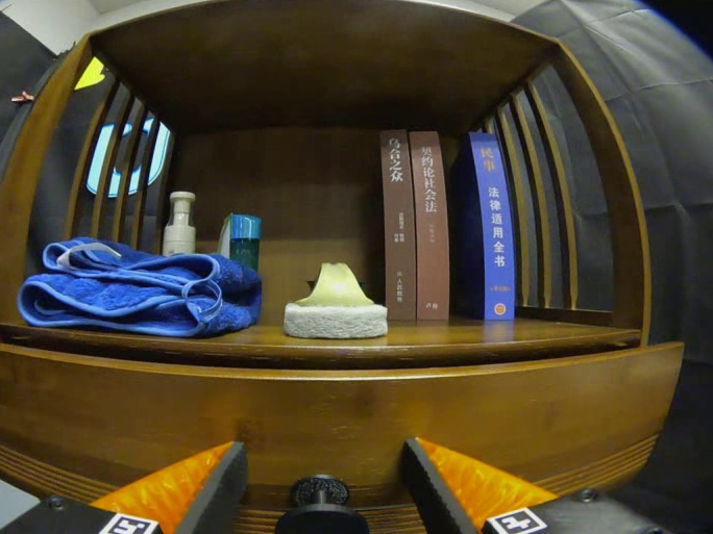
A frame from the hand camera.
<question>If you stretched a string from the surface at (516, 435) straight to the closed drawer at (315, 417), how long would it be? Give it in inches. Digits only.</question>
<answer>4</answer>
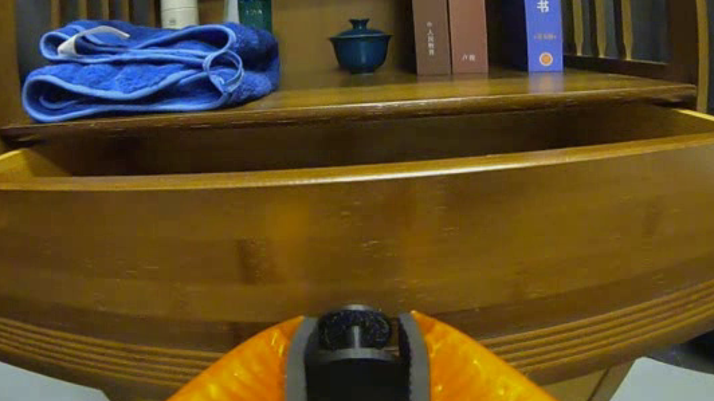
<question>If you stretched a string from the surface at (58, 118) straight to the folded blue towel at (150, 67), how long would it be? Give it in inches. Digits only.</question>
<answer>3</answer>
